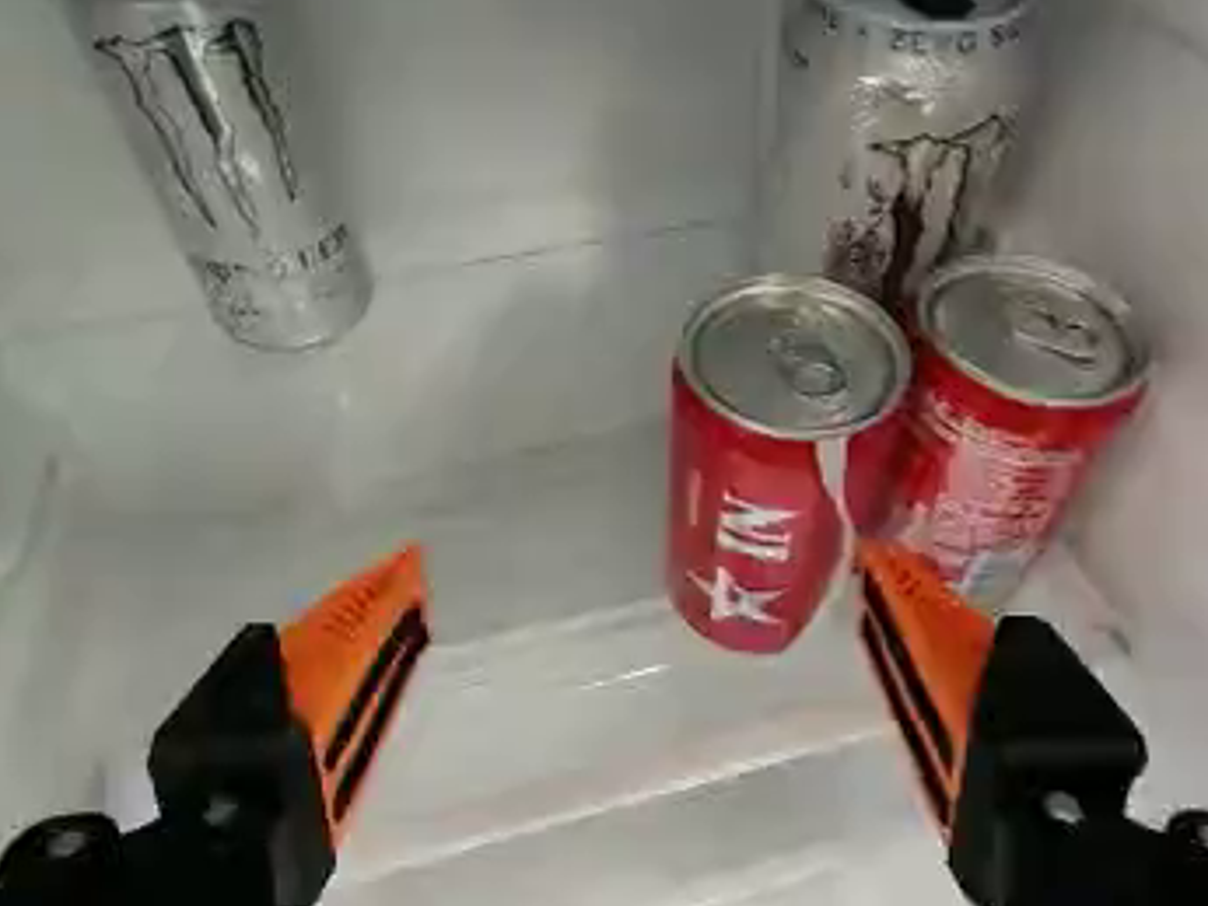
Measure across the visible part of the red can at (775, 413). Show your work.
Actual size ≈ 10.6 cm
Edge pixels: (700, 631), (822, 281)
Apparent size = √((822 − 700)² + (631 − 281)²) = 371 px
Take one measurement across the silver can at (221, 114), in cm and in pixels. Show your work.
Actual size ≈ 5.2 cm
Edge pixels: (135, 146), (286, 90)
Apparent size = √((286 − 135)² + (146 − 90)²) = 161 px
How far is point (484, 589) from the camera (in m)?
0.45
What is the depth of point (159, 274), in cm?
36.0
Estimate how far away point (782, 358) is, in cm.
19.6
